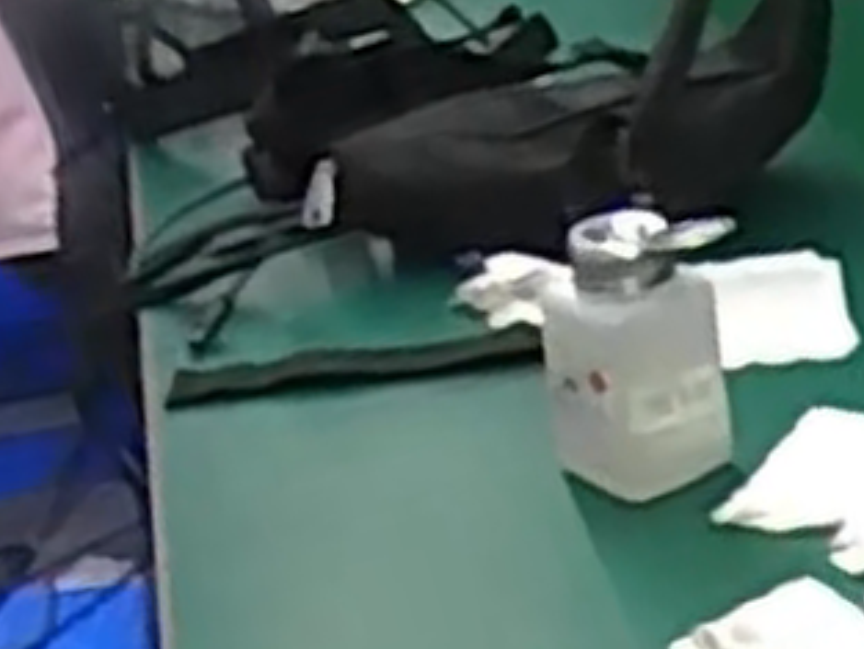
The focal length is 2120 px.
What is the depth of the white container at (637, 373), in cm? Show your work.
Endpoints: (639, 207), (637, 505)
Actual size: about 11.5 cm
Size in the image = sqrt((639 - 637)^2 + (505 - 207)^2) = 298 px
Depth = focal length * actual size / size in the image = 2120 * 11.5 / 298 = 81.8 cm
